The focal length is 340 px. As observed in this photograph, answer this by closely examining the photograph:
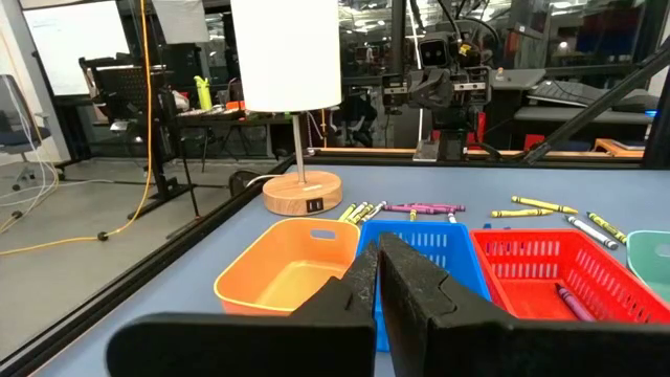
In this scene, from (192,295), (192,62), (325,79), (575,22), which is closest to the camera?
(192,295)

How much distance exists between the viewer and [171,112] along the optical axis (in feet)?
7.27

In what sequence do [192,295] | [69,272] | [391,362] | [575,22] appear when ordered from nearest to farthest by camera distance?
[391,362] < [192,295] < [69,272] < [575,22]

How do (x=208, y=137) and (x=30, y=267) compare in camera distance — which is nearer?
(x=30, y=267)

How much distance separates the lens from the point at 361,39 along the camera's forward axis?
132.64 inches

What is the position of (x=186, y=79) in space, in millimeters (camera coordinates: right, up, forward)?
(-1097, 821, 2447)

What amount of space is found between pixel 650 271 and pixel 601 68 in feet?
10.97

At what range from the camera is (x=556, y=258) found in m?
0.35

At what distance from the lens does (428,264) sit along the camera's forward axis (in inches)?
3.22

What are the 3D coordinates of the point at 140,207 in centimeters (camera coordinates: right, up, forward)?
(-160.2, -12.7, 273.7)

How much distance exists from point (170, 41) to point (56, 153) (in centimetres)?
274.8

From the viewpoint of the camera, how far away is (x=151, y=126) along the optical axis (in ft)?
7.12

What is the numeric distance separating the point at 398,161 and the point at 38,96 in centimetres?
462.7

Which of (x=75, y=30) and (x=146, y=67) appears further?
(x=75, y=30)

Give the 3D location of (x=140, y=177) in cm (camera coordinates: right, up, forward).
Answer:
(-207.2, 15.5, 354.0)

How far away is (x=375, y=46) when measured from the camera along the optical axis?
3.36 metres

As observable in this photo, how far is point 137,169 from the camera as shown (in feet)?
12.58

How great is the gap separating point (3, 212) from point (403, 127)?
11.663ft

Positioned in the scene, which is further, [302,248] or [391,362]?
[302,248]

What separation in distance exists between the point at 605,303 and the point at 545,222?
0.20m

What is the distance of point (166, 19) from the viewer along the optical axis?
7.343 feet

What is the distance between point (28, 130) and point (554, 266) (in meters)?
4.67

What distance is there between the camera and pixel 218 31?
11.052 ft
